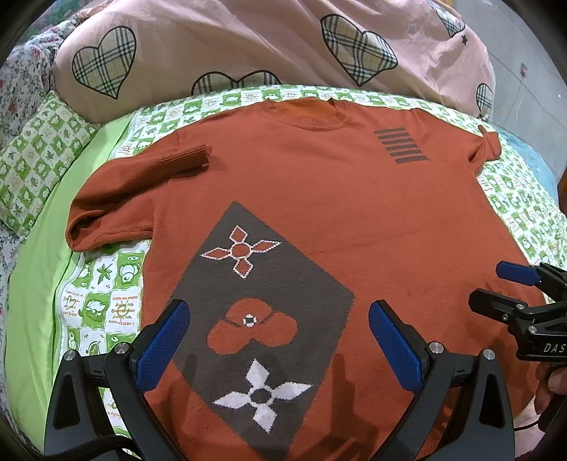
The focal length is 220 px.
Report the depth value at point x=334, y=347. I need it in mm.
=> About 151 millimetres
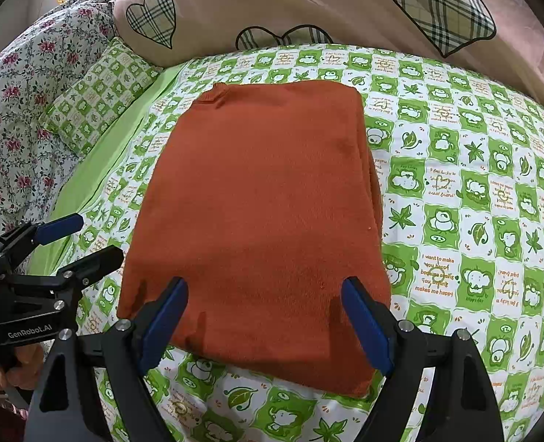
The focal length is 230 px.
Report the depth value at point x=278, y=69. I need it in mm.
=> About 302 millimetres
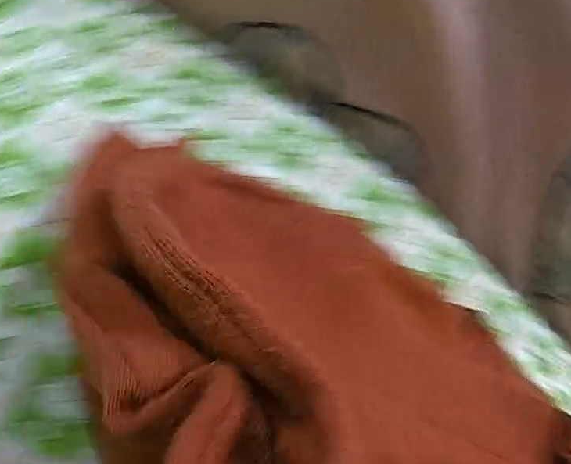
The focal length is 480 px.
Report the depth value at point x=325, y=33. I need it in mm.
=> About 363 millimetres
